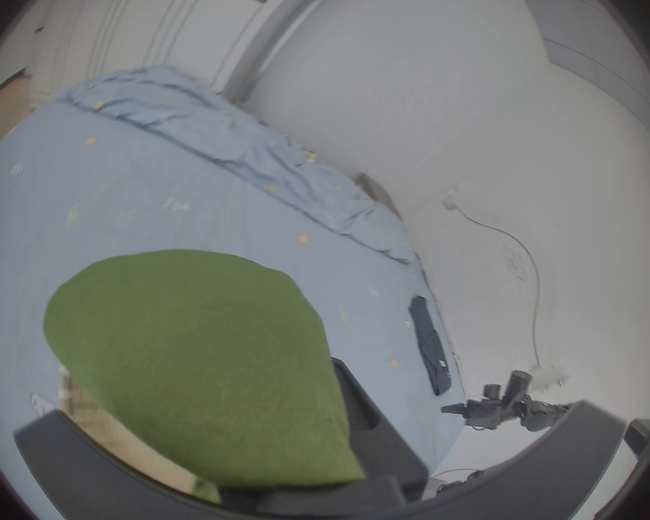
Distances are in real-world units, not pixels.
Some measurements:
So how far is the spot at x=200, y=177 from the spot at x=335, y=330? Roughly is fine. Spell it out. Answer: nineteen inches
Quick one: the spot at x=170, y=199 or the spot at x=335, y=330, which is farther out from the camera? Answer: the spot at x=335, y=330
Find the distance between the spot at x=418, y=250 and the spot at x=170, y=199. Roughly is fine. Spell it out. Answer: fifty-eight inches
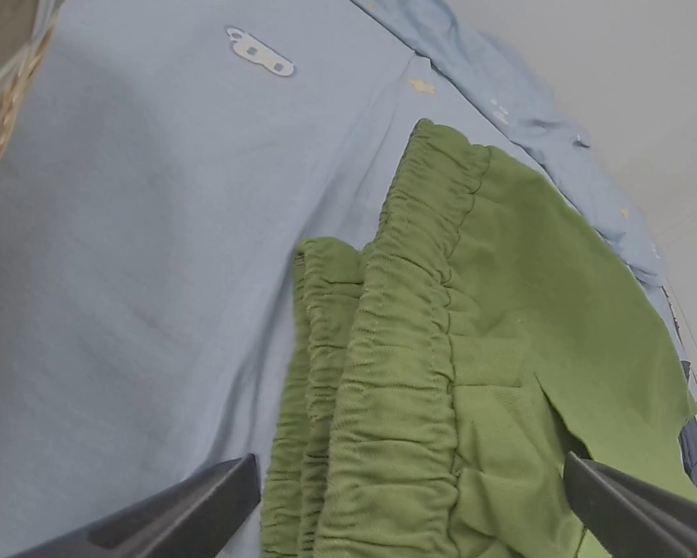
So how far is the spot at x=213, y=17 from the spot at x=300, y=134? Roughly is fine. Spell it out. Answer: five inches
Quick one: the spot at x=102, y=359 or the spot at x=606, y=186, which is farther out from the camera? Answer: the spot at x=606, y=186
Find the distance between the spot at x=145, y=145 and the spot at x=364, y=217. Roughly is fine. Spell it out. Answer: four inches
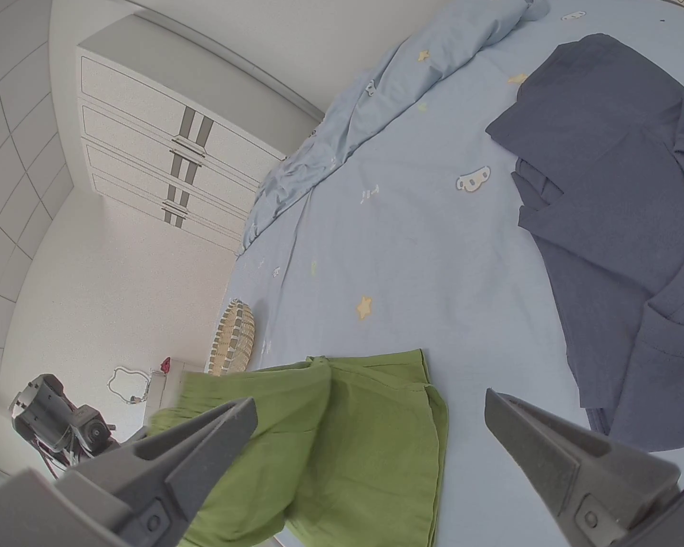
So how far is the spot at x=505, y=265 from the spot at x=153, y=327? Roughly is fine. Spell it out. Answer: one hundred thirty inches
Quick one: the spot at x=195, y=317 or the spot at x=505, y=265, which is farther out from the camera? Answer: the spot at x=195, y=317
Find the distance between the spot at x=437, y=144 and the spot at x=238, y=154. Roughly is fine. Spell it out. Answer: fifty-five inches
